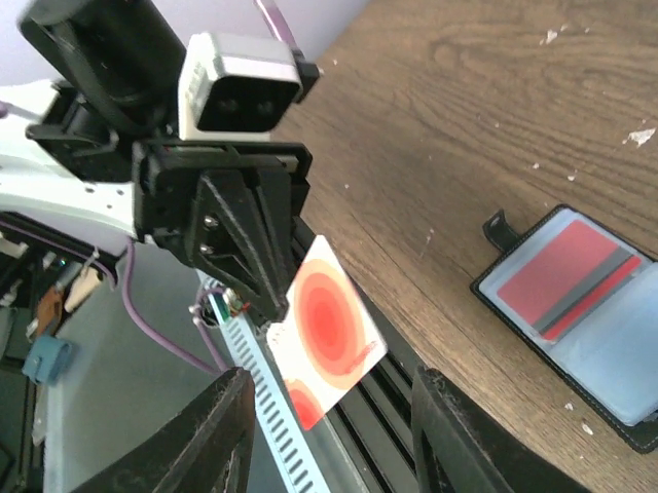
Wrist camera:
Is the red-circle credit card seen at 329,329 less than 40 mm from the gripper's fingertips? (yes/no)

No

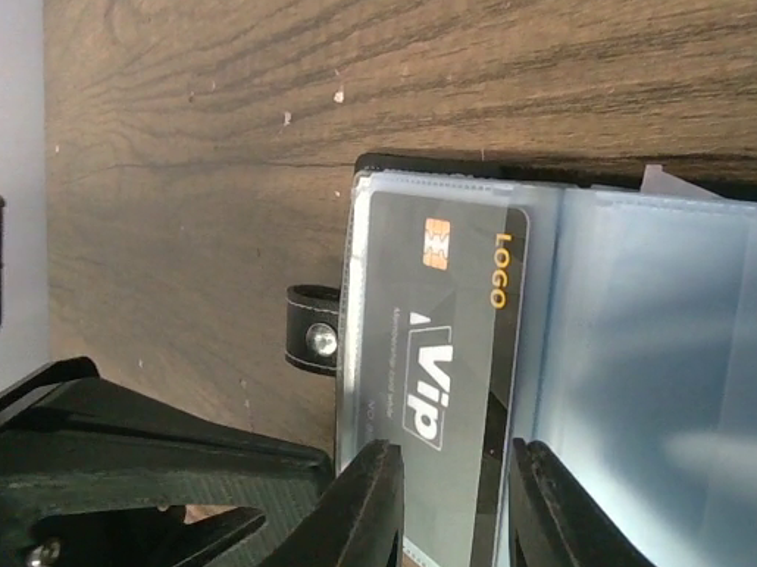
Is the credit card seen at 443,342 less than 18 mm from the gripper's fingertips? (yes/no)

No

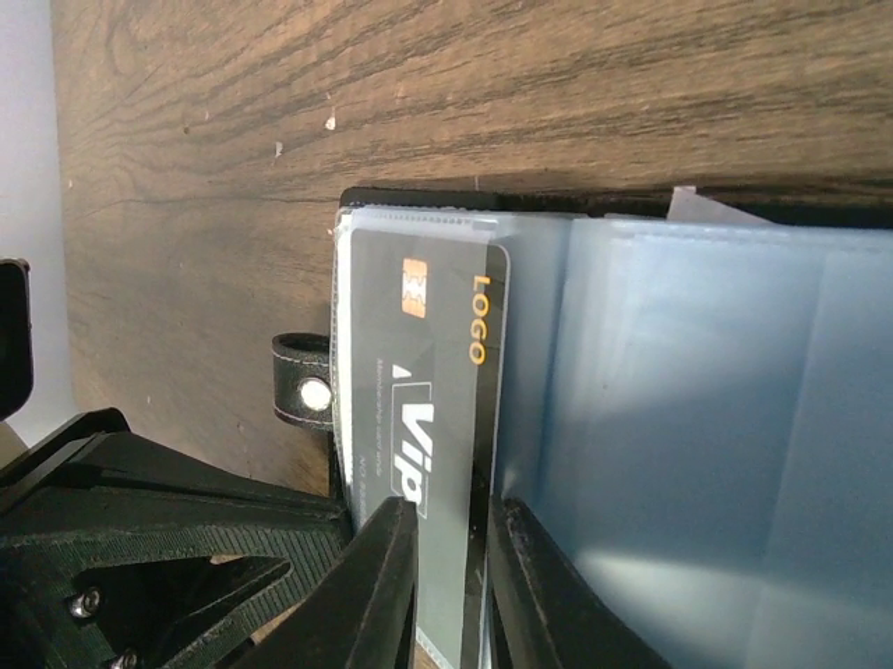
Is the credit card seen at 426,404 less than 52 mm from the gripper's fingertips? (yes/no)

Yes

